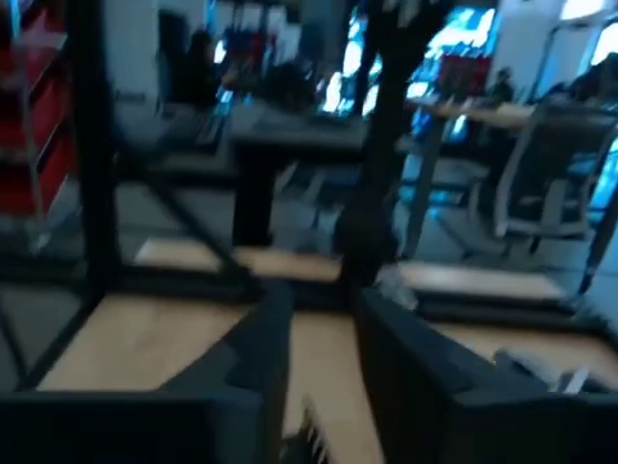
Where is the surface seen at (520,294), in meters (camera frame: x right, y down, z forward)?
(0.340, 0.101, 0.686)

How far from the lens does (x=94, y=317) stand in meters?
0.502

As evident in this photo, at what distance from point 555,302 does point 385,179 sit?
379 mm

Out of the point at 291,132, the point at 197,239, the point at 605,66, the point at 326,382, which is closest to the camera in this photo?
the point at 326,382

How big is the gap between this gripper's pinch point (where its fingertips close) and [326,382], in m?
0.394

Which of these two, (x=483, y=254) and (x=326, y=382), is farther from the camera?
(x=483, y=254)

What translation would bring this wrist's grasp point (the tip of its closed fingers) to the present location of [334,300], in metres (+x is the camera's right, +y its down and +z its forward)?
(0.031, 0.079, 0.480)

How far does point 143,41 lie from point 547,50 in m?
3.737

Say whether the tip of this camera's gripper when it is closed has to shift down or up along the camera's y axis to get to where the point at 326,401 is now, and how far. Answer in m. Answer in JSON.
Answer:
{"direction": "down", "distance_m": 0.164}

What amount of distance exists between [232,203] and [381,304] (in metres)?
0.847

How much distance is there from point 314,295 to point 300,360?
11.4cm

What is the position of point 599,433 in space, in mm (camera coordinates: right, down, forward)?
(24, 17, 35)

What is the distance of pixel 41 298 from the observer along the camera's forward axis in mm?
516

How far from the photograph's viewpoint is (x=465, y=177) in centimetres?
238.9

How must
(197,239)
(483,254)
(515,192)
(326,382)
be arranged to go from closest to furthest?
1. (326,382)
2. (197,239)
3. (515,192)
4. (483,254)

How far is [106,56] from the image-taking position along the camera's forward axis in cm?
43.1

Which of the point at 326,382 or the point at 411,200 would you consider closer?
the point at 326,382

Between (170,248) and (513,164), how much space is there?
1.834m

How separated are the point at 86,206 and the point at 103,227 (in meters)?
0.033

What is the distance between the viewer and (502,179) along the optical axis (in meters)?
2.039

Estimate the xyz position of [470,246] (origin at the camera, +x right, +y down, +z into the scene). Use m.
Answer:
(1.015, 0.094, 2.677)

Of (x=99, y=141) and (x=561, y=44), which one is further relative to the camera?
(x=561, y=44)

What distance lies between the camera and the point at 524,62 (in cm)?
417.3

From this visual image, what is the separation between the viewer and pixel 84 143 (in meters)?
0.458

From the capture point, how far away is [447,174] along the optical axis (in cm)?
245.7

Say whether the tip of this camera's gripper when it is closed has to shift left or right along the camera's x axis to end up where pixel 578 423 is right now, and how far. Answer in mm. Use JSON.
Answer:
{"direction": "right", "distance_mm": 19}

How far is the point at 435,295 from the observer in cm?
64.7
